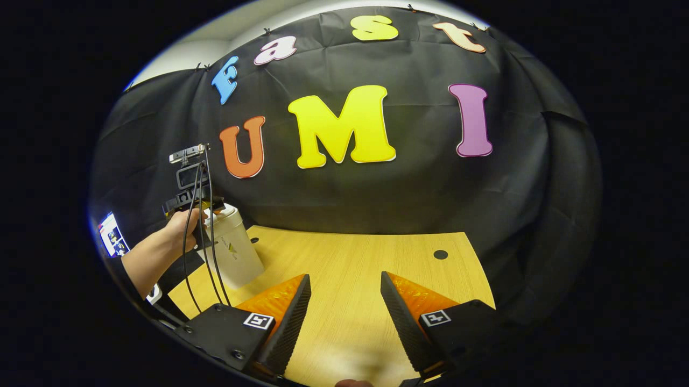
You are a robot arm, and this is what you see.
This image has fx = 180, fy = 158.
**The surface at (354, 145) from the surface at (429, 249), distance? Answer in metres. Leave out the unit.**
0.52

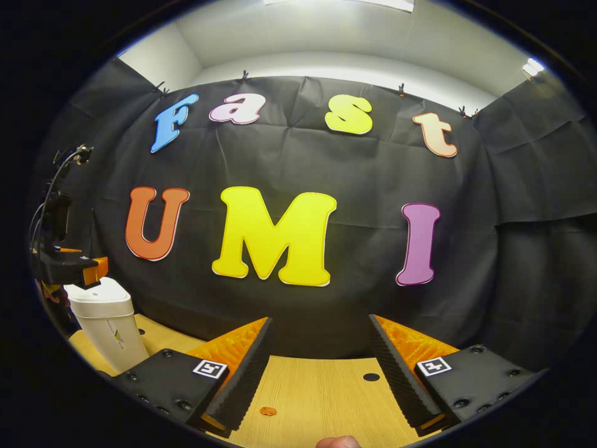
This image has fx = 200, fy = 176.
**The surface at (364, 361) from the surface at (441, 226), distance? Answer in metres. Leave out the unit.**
0.64

